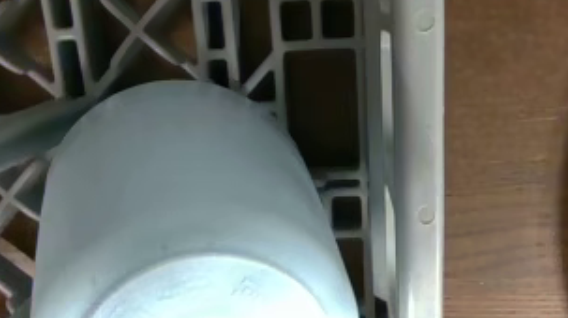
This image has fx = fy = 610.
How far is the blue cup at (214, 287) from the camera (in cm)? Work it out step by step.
Physical size ≈ 6.5 cm
Edges: (34, 287), (351, 287)
Size in pixels = 351 - 34 = 317 px
Distance = focal length * physical size / size in pixels = 610 * 6.5 / 317 = 12.5 cm
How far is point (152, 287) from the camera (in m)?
0.113
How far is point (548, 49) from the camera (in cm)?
21.7
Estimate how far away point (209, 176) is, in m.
0.132
